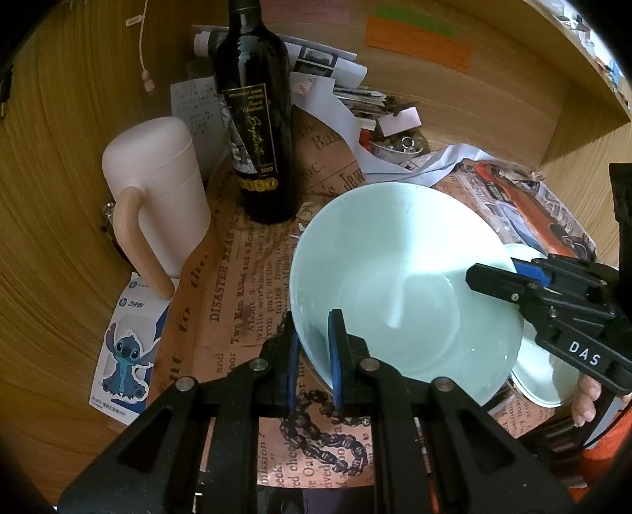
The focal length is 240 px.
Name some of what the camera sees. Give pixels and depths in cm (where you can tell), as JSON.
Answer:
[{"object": "wood-grain wall", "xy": [59, 198]}, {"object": "matte pink lidded jug", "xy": [158, 189], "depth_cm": 14.5}, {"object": "dark wine bottle", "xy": [257, 130], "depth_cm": 19.2}]

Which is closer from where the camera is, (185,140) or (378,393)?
(378,393)

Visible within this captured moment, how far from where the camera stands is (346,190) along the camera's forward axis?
286mm

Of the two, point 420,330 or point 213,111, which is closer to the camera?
point 420,330

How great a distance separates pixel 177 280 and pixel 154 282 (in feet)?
0.115

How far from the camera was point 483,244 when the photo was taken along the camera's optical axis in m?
0.138

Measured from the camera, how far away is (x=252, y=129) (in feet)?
0.625

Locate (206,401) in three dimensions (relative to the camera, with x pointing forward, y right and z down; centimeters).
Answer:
(6.1, -3.5, 4.7)

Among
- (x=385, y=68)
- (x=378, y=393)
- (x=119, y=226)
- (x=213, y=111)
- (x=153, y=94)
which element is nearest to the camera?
(x=378, y=393)

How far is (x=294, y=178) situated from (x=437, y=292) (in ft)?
0.625

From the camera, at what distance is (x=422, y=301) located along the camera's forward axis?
0.150 metres

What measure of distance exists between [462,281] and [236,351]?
180 mm

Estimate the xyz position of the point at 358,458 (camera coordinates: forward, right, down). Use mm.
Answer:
(122, 30, 140)

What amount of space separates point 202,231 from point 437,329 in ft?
0.683

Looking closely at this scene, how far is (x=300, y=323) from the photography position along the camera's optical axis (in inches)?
3.99

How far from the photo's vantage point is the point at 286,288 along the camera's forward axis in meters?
0.213

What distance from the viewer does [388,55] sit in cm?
29.5

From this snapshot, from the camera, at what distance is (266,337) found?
183mm
